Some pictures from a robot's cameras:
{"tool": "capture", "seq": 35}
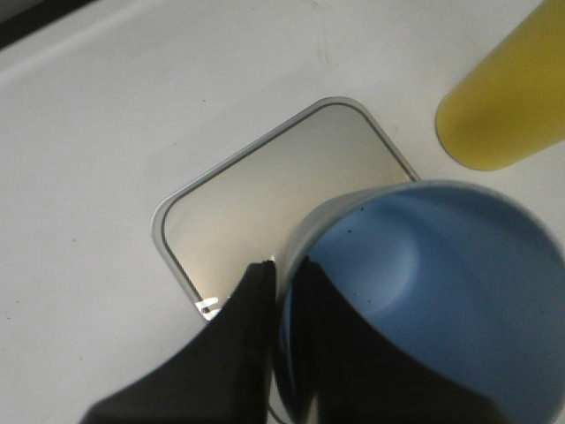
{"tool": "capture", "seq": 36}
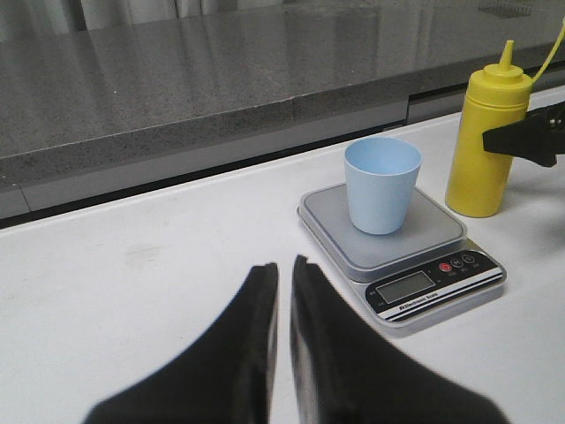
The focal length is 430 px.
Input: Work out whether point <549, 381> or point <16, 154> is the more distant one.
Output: Point <16, 154>.
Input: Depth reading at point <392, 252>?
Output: 0.434 m.
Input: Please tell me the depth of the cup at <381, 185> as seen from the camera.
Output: 0.404 m.
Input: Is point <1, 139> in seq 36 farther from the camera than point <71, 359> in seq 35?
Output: Yes.
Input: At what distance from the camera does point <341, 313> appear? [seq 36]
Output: 0.090 m.
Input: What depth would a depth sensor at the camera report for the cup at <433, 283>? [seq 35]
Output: 0.169 m.
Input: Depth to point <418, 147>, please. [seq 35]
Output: 0.288 m.
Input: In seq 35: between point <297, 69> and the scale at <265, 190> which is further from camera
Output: Point <297, 69>.
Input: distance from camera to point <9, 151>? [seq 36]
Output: 0.527 m.
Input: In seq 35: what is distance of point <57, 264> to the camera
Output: 0.259 m.
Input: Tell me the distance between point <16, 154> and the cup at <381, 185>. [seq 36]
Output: 0.428 m.
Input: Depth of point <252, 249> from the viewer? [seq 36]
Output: 0.502 m.
